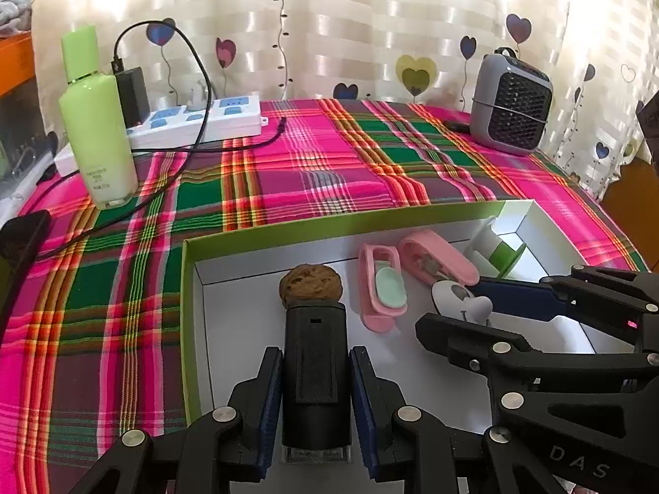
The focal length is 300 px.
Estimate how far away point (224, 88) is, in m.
0.363
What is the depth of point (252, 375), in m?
0.132
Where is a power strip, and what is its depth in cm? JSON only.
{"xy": [234, 115], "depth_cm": 26.9}
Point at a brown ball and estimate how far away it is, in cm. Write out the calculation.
Position in the image: (308, 280)
Opposite edges: (279, 287), (340, 280)
Apparent size = √((340 - 279)² + (287 - 280)²) = 61 px
True size ≈ 2.9 cm
Depth = focal length · true size / apparent size = 300 · 2.9 / 61 = 14.3 cm
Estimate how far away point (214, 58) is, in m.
0.332
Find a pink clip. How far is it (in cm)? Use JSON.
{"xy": [426, 243], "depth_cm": 15.9}
